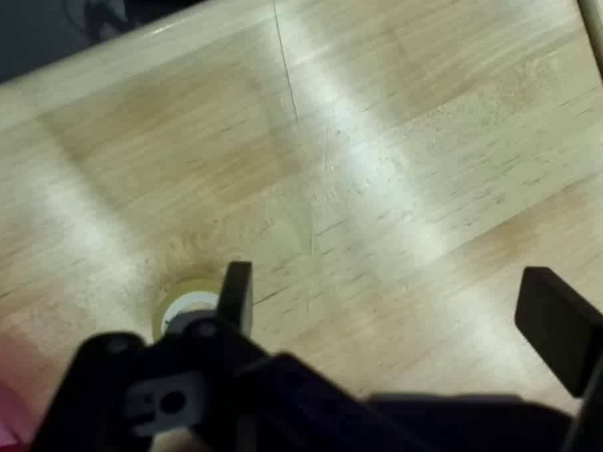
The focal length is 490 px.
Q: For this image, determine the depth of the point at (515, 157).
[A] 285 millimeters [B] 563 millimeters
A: [A]
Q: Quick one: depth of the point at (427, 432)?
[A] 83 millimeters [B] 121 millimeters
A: [A]
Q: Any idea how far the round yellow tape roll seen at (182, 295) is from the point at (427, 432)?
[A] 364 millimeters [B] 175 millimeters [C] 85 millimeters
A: [B]
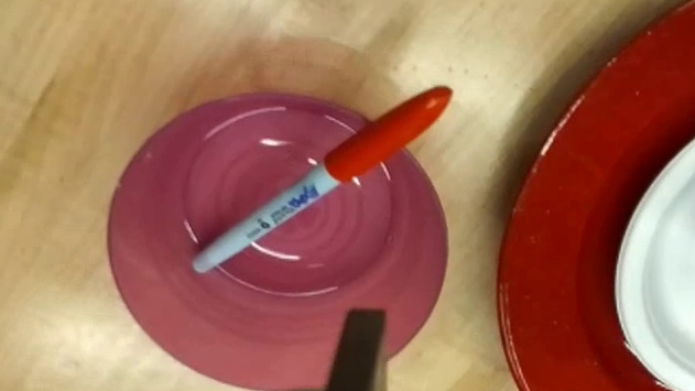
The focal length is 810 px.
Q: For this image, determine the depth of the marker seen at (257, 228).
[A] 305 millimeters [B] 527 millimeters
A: [A]
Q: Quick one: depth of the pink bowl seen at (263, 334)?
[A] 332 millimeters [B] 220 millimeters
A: [A]
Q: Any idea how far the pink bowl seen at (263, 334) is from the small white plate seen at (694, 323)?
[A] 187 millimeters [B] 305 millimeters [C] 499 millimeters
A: [A]
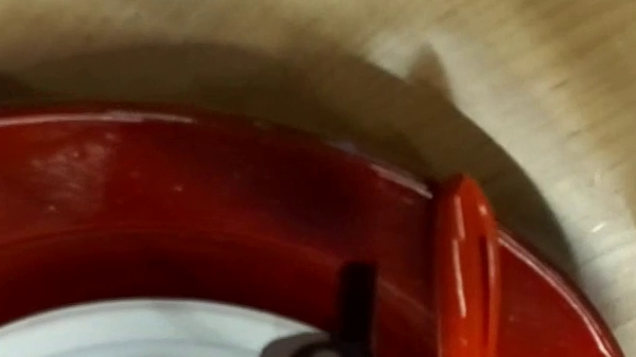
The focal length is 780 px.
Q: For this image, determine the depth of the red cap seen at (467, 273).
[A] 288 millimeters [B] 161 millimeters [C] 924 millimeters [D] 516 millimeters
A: [B]
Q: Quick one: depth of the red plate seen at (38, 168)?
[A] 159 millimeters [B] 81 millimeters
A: [A]
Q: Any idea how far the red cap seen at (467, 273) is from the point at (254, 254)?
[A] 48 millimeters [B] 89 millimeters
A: [A]
